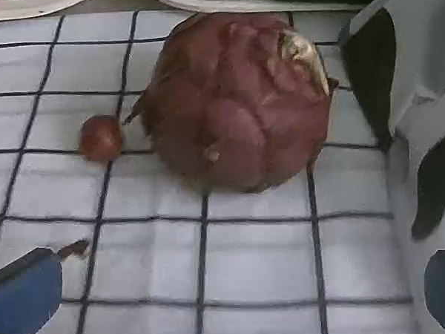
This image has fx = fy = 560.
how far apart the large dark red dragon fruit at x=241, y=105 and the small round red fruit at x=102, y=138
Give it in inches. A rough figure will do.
3 inches or so.
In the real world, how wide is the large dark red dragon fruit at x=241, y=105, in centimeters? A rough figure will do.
Best guess: 7 centimeters.
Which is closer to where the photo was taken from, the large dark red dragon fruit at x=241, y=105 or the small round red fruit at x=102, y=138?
The large dark red dragon fruit, it seems.
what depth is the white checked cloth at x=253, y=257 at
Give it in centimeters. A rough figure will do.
I'd estimate 22 centimeters.
